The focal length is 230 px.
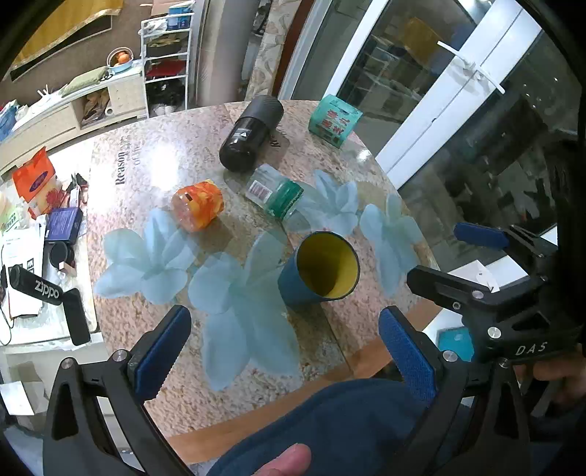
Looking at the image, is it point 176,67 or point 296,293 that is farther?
point 176,67

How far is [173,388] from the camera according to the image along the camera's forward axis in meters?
0.226

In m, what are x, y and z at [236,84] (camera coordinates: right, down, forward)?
(-0.403, -1.224, 1.380)

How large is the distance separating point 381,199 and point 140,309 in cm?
51.0

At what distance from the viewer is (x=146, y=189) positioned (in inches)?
12.79

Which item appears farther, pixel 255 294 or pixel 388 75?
pixel 388 75

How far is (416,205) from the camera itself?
1.596 m

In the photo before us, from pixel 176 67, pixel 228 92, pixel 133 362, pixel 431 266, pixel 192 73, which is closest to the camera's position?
pixel 133 362

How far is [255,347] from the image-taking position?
284mm

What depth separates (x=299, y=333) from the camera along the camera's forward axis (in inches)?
12.18

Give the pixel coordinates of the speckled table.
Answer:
(165, 157)

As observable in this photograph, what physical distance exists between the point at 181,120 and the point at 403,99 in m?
2.709

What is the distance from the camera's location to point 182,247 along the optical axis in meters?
0.308

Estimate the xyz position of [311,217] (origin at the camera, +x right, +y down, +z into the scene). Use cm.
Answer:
(4.1, -4.6, 39.6)

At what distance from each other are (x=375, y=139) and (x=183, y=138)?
2182mm

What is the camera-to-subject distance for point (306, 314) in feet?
1.061

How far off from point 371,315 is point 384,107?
2621 millimetres

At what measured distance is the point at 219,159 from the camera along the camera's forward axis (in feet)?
1.167
